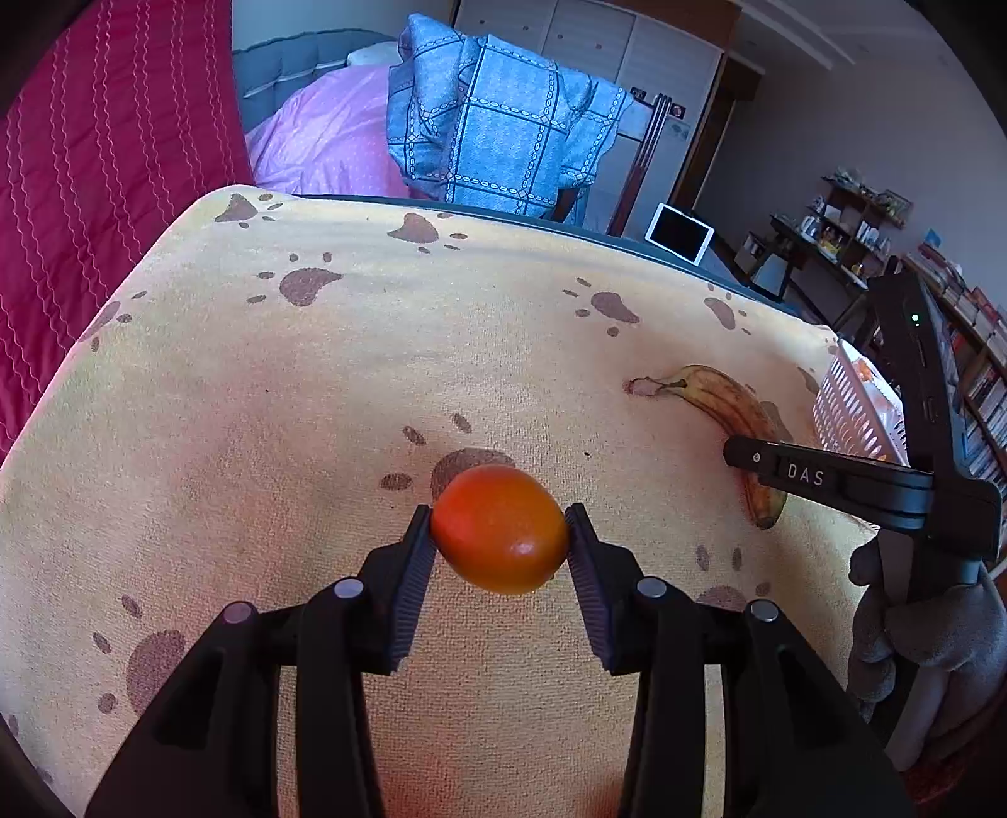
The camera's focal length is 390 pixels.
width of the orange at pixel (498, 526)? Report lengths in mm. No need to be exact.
39 mm

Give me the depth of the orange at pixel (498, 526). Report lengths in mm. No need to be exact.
98 mm

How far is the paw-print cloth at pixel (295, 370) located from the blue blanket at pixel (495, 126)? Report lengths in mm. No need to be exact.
485 mm

